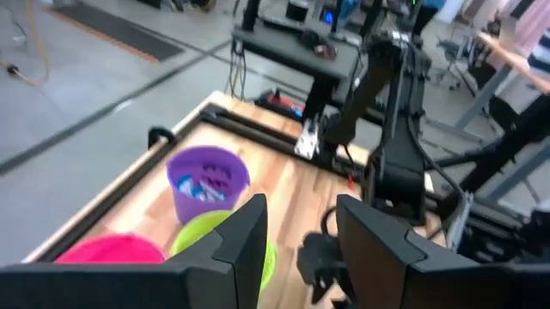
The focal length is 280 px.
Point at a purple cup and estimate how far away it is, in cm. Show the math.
Pixel: (212, 164)
Edges: (172, 191), (246, 168)
Span in the image = sqrt((246 - 172)^2 + (191 - 168)^2) = 77 px
Physical span: about 14.8 cm
Depth = focal length * physical span / span in the image = 280 * 14.8 / 77 = 53.8 cm
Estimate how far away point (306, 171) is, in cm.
76.5
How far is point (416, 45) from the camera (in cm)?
47.4
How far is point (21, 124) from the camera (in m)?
1.73
